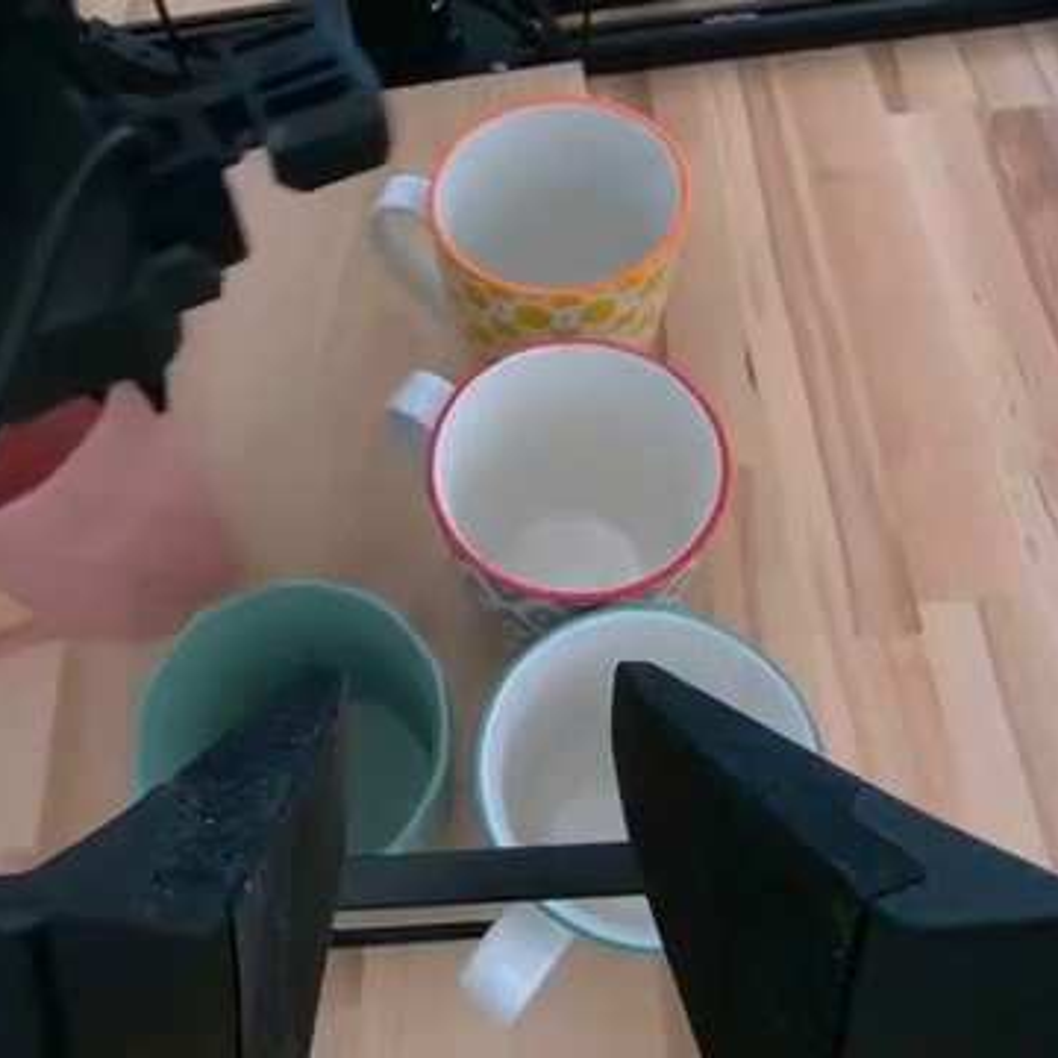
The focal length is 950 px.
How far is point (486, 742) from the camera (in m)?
0.240
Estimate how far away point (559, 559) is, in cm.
36.9
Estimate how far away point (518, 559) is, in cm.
37.2
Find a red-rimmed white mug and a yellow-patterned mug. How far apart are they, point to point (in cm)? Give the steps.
Red-rimmed white mug: at (568, 445), depth ≈ 32.3 cm
Yellow-patterned mug: at (548, 207), depth ≈ 34.8 cm
Offset in the image plane ≈ 9.0 cm
Depth offset = 34.8 - 32.3 = 2.5 cm
Total distance = √(offset in the image plane² + depth offset²) = √(9.0² + 2.5²) = 9.3 cm
